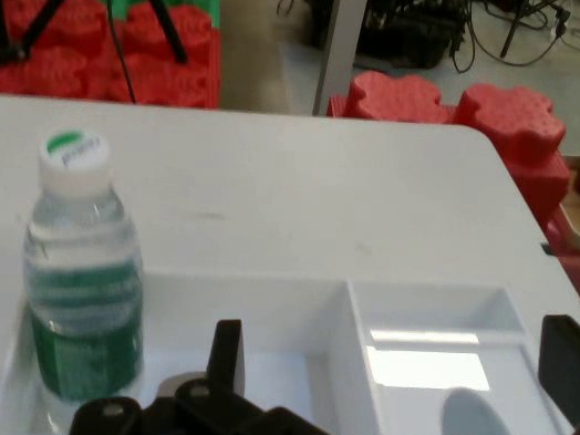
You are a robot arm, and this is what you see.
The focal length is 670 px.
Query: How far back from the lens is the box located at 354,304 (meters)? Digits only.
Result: 0.41
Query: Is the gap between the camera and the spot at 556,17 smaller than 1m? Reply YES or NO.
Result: NO
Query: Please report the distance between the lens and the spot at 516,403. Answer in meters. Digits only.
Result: 0.39
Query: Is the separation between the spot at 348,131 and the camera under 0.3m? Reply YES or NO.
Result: NO
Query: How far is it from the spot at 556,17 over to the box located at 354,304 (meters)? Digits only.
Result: 2.27
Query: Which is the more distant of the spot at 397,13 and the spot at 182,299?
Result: spot at 397,13
